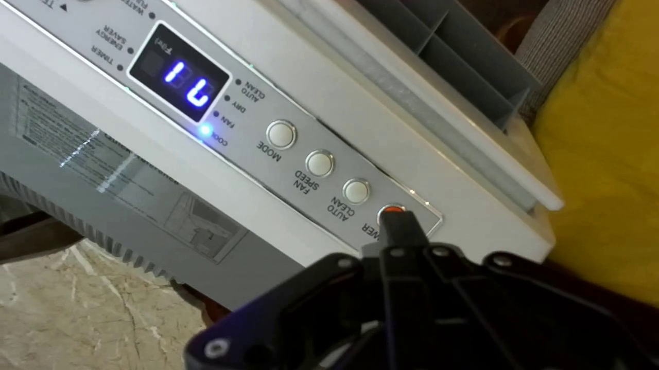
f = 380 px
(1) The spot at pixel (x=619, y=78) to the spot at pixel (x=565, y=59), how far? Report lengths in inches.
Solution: 3.1
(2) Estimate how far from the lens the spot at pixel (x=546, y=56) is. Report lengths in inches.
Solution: 19.7
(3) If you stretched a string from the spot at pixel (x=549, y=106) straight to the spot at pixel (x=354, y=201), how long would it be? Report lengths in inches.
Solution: 15.5
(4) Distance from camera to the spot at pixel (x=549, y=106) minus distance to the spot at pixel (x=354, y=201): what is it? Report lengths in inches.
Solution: 10.6
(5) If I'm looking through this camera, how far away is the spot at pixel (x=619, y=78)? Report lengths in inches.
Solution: 16.8
